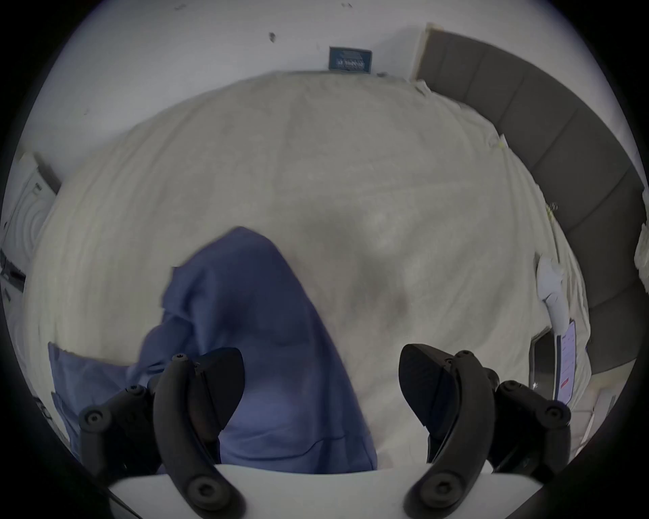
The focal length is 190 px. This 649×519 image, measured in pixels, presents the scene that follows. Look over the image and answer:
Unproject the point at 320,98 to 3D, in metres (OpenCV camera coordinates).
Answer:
(-0.009, -0.340, 0.310)

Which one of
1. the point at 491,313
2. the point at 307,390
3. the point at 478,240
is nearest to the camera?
the point at 307,390

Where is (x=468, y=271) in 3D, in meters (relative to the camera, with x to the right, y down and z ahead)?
(0.145, 0.012, 0.159)

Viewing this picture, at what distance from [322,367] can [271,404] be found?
1.93 inches

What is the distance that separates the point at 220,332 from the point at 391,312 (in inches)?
5.38

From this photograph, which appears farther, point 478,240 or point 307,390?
point 478,240

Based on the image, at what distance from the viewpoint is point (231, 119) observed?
27.5cm

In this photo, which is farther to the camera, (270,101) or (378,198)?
(270,101)

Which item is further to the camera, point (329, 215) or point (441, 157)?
point (441, 157)

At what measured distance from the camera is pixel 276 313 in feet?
0.46

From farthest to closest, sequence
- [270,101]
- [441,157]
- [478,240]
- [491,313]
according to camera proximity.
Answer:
[270,101] → [441,157] → [478,240] → [491,313]

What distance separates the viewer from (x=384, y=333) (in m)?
0.14

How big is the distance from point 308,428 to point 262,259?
13.9 centimetres

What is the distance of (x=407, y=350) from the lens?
0.325 ft

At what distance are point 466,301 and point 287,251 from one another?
6.82 inches

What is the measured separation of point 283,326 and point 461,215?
22.3cm

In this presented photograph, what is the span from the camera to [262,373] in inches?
4.79

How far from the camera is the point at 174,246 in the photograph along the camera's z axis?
6.38 inches

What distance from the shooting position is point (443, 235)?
0.570ft

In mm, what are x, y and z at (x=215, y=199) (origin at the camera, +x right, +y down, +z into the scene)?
(-122, -68, 186)

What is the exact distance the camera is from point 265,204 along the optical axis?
0.18m

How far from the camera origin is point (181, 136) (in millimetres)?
260

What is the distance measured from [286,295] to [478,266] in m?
0.19
